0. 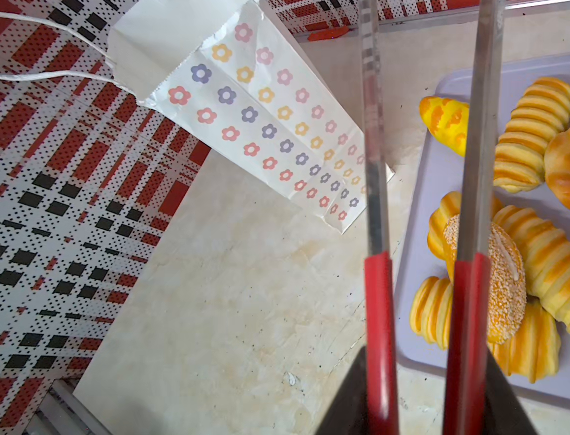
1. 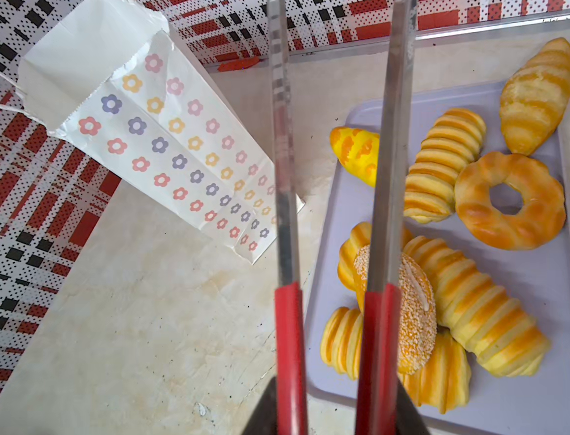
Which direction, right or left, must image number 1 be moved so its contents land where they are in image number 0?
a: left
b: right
b
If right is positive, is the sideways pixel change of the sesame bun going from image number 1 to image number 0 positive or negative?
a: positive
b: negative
a
